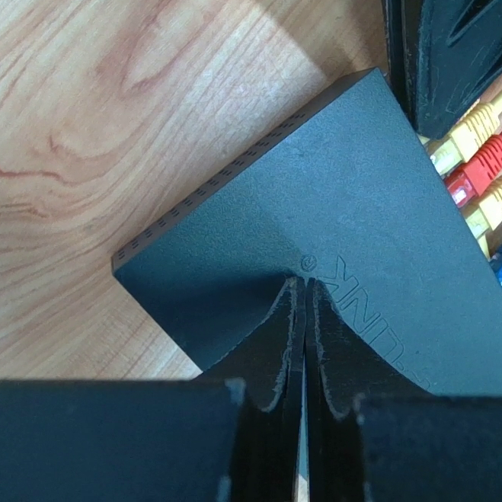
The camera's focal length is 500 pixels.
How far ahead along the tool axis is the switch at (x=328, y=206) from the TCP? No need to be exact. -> about 0.02 metres
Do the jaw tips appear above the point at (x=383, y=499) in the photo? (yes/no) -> yes
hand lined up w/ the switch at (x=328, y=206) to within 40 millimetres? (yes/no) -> yes
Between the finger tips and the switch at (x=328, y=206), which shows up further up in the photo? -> the switch at (x=328, y=206)
